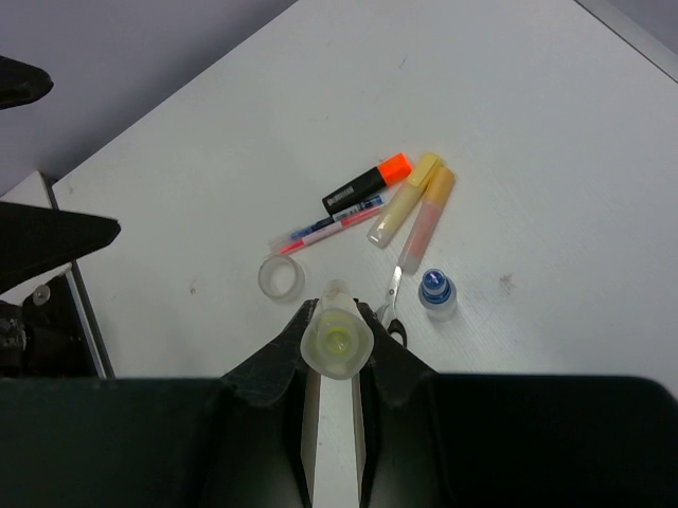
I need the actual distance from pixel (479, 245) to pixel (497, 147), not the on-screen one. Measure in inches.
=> 4.4 inches.
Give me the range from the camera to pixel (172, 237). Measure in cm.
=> 53.6 centimetres.
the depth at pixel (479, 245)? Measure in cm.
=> 42.9 centimetres.
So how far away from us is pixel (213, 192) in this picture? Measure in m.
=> 0.537 metres.
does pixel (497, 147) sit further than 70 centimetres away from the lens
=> No.
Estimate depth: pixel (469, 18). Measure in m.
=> 0.501 metres.
